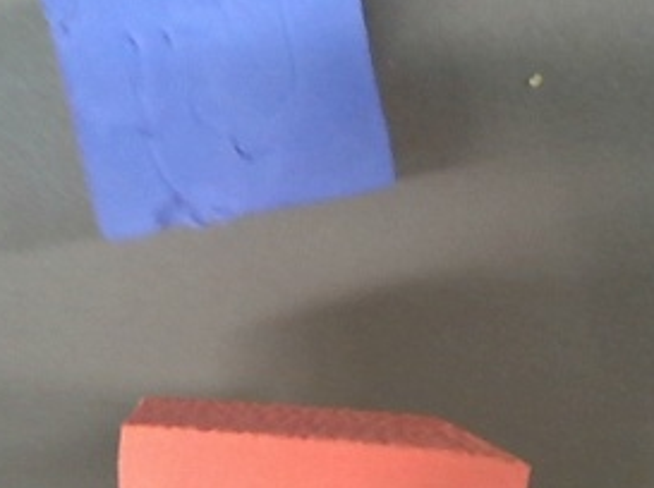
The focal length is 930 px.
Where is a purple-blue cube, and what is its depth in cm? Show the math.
Pixel: (212, 37)
Endpoints: (71, 95), (364, 36)
Size in pixels = √((364 − 71)² + (95 − 36)²) = 299 px
Physical size ≈ 6.0 cm
Depth = focal length × physical size ÷ size in pixels = 930 × 6.0 ÷ 299 = 18.7 cm
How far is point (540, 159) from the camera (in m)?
0.253
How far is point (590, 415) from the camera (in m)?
0.269
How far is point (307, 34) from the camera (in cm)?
18.6
